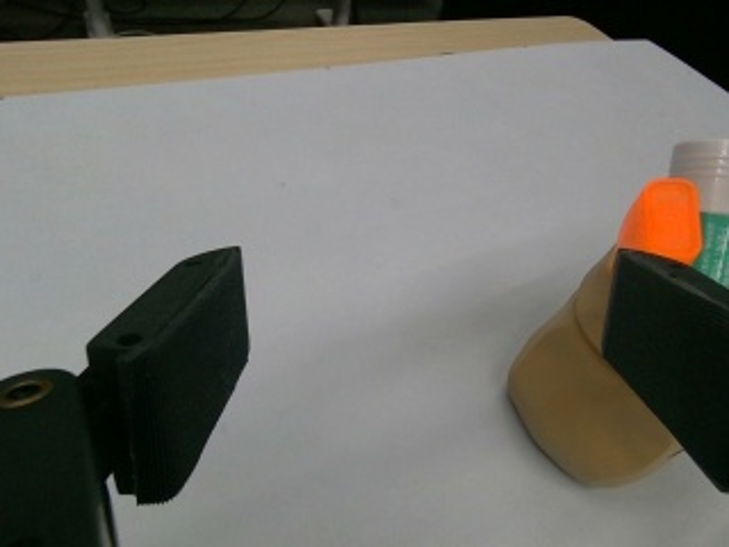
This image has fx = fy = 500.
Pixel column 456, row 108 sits 0.36 m from the camera.
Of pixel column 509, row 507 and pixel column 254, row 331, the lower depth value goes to pixel column 509, row 507.
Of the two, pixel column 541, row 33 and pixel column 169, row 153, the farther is pixel column 541, row 33.
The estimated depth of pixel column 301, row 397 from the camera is 0.20 m.
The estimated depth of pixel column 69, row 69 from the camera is 0.34 m.
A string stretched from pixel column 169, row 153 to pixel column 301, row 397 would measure 0.16 m.
